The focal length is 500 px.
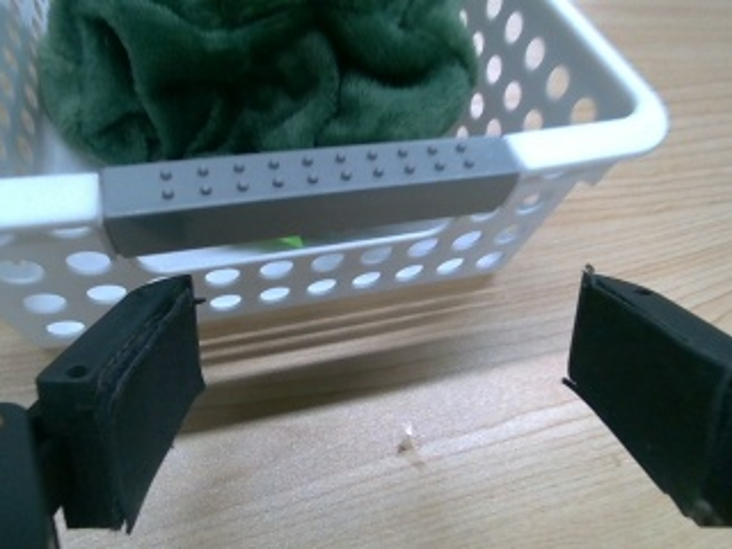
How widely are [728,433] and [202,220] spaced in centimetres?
8.5

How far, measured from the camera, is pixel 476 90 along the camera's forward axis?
0.181 meters

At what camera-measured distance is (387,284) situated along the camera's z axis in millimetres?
159

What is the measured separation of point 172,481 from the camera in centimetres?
12.6

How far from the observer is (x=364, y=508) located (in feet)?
0.432

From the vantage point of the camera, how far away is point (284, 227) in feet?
0.314

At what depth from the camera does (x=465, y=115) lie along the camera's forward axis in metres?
0.191

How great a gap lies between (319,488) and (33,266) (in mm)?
89

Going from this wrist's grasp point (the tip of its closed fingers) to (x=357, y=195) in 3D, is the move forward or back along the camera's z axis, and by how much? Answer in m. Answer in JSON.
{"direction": "back", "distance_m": 0.020}

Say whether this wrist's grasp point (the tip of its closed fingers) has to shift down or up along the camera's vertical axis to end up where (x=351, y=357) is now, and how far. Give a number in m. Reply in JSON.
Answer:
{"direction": "down", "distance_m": 0.018}

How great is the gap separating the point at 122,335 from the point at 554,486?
0.126m

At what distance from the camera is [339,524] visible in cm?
12.8

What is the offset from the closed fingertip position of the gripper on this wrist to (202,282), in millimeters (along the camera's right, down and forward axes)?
(-45, -5, 13)

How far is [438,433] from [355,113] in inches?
3.84

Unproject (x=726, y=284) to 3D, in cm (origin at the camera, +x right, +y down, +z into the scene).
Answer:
(13.9, 0.4, 20.0)

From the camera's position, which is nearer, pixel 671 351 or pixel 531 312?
pixel 671 351

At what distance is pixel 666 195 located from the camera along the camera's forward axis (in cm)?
22.3

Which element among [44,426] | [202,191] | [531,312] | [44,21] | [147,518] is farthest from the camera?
[44,21]

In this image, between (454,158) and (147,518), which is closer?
(454,158)

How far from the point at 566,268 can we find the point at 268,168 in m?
0.137

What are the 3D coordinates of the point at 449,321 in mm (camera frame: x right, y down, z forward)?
(28, 16, 168)

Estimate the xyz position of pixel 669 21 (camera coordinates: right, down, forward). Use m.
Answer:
(0.185, -0.155, 0.314)

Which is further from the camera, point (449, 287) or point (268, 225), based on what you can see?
point (449, 287)

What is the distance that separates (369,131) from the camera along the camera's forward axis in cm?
14.1

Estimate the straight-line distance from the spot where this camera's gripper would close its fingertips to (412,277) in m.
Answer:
0.048

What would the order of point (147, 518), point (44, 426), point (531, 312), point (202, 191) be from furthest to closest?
point (531, 312) > point (147, 518) > point (202, 191) > point (44, 426)
